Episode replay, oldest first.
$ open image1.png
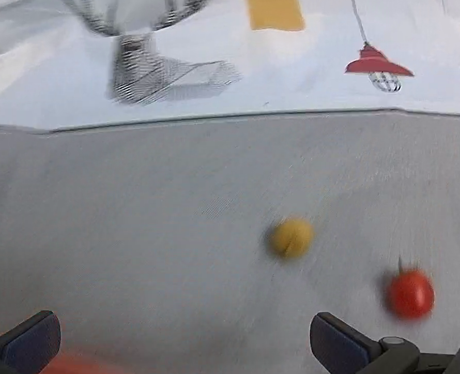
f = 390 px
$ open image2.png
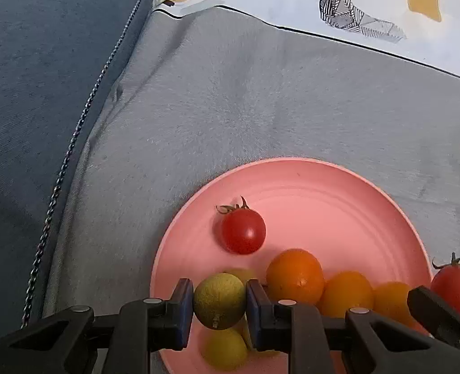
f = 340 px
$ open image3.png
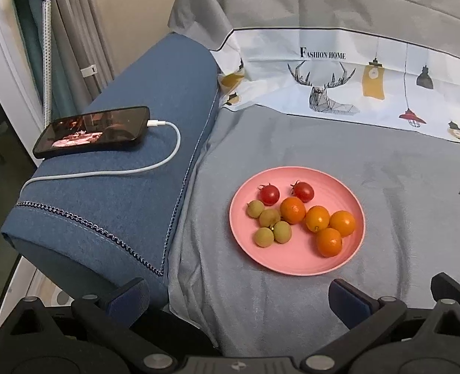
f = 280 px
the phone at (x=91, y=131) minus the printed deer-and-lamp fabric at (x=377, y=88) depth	-32.3 cm
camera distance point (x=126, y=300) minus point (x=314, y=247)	-25.9 cm
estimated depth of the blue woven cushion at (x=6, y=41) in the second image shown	15.9 cm
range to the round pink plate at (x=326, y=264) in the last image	34.6 cm
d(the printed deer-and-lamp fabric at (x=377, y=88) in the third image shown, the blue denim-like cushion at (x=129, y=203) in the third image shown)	68.7 cm
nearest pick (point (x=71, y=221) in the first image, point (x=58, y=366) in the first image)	point (x=58, y=366) in the first image
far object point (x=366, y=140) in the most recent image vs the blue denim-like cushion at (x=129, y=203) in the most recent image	point (x=366, y=140) in the most recent image
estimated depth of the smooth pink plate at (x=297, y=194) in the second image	24.8 cm
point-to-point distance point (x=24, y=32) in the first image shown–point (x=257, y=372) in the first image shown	43.4 cm
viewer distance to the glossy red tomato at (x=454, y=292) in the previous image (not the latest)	12.9 cm
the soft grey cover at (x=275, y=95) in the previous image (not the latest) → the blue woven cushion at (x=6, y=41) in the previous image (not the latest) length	23.7 cm
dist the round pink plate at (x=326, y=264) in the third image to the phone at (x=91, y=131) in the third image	35.8 cm
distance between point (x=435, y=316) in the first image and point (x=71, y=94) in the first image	36.7 cm
